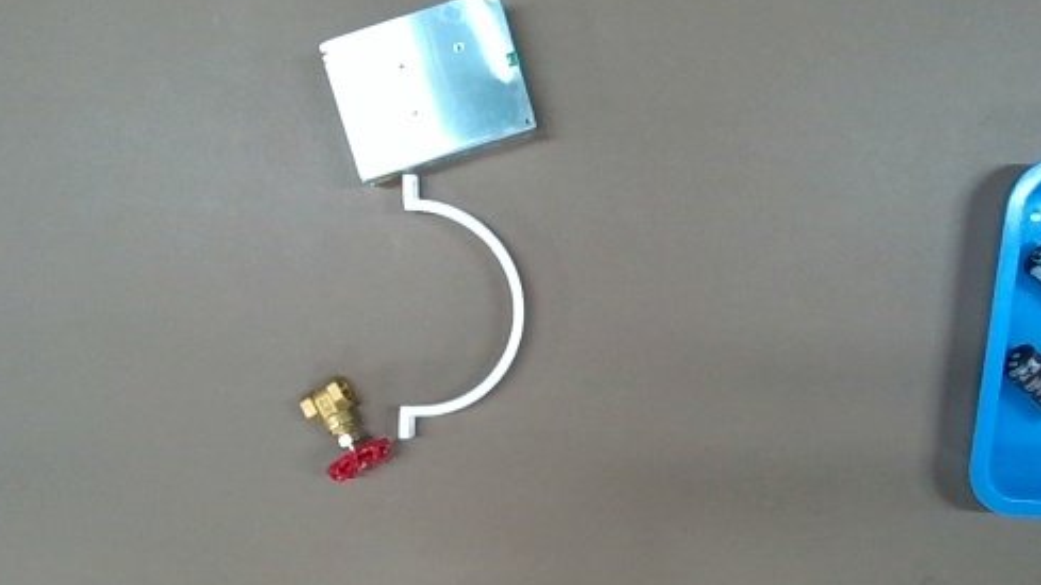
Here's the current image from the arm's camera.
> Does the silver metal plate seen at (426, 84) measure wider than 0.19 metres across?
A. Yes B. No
B. No
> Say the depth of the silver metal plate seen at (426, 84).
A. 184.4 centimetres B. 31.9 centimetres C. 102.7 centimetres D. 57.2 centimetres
D. 57.2 centimetres
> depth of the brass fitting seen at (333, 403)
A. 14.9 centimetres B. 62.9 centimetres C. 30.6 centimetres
B. 62.9 centimetres
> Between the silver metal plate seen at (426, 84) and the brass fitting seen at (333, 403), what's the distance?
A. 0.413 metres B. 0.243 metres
B. 0.243 metres
